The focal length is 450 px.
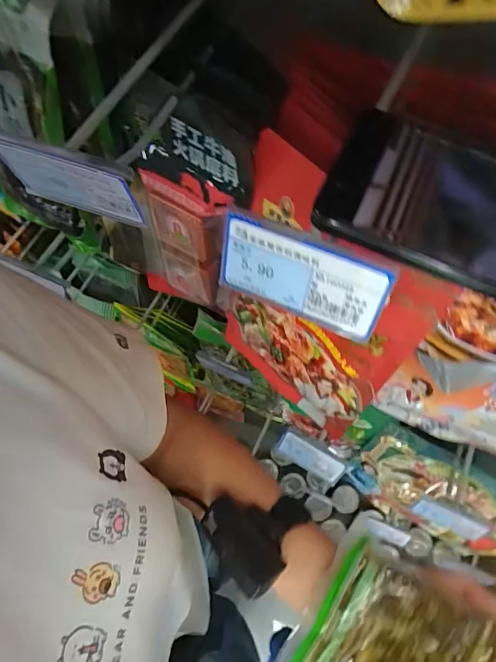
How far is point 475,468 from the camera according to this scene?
0.562 m

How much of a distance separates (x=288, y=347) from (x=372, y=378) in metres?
0.082

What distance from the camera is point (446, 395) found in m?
0.342

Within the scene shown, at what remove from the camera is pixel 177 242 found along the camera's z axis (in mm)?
426

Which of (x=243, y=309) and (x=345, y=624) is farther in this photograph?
(x=243, y=309)

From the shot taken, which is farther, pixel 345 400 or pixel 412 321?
pixel 345 400

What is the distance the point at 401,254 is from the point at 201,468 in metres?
0.256

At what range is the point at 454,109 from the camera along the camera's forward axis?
315mm

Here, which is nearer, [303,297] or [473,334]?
[303,297]

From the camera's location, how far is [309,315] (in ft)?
0.729

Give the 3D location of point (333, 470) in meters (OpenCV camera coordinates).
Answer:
(0.102, 0.167, 0.531)

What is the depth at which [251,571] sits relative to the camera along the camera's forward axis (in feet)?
1.016

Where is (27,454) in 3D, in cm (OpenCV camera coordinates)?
(-10.3, 5.8, 20.7)

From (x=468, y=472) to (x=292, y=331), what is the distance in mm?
368

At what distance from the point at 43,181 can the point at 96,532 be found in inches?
7.57

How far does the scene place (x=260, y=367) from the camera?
1.517ft

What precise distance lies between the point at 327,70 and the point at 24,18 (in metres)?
0.214

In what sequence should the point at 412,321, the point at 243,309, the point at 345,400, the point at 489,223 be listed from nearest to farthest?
the point at 489,223
the point at 412,321
the point at 345,400
the point at 243,309

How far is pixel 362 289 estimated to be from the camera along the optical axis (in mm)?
199

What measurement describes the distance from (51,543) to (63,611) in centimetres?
3.4

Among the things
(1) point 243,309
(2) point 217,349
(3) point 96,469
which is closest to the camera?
(3) point 96,469

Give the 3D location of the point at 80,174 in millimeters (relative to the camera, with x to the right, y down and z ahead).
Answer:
(-84, -79, 230)

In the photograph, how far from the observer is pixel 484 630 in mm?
300
